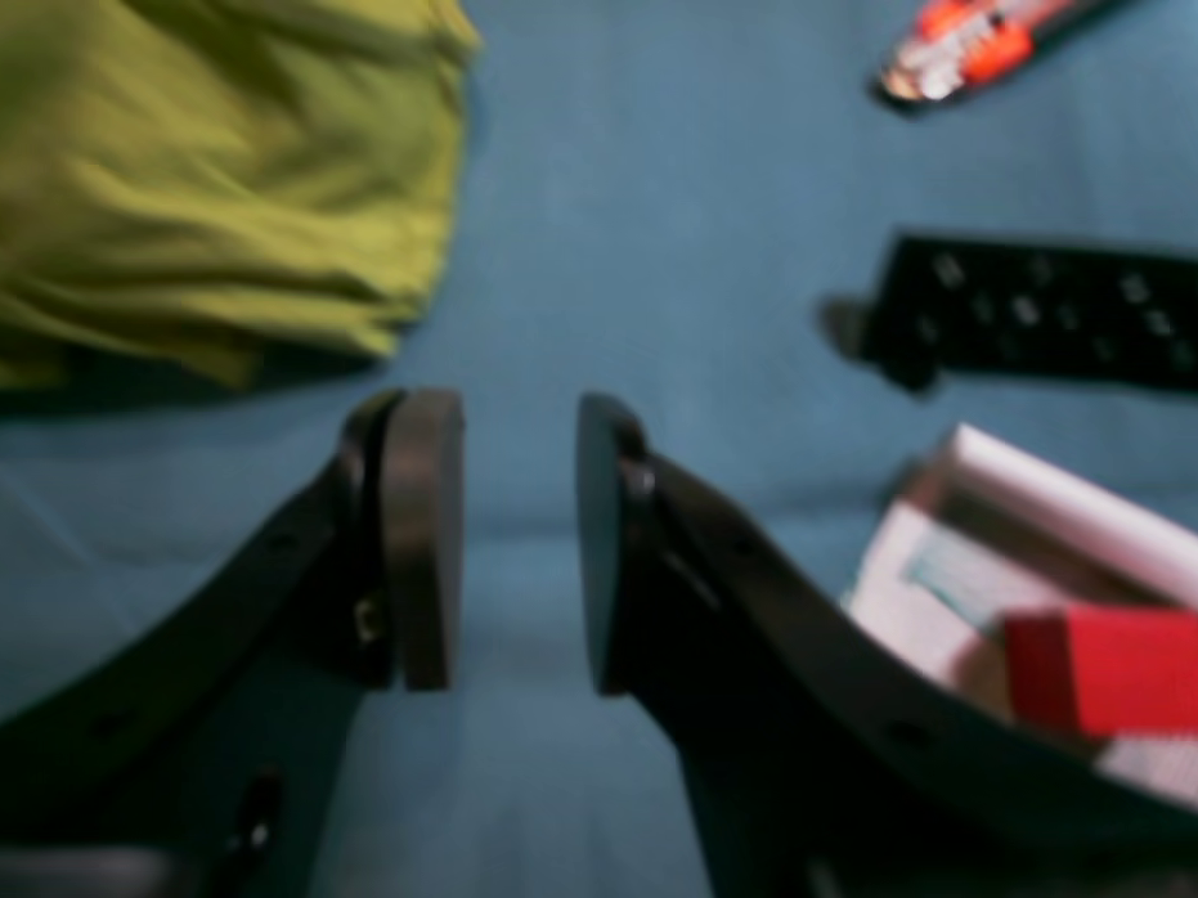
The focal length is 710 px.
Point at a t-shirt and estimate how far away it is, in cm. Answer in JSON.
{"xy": [73, 192], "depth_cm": 19.9}
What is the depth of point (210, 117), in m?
0.215
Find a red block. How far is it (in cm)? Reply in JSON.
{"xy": [1104, 668], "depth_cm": 17.0}
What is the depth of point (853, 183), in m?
0.237
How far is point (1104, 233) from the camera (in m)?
0.223
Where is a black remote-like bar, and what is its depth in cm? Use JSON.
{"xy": [1104, 320], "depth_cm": 19.6}
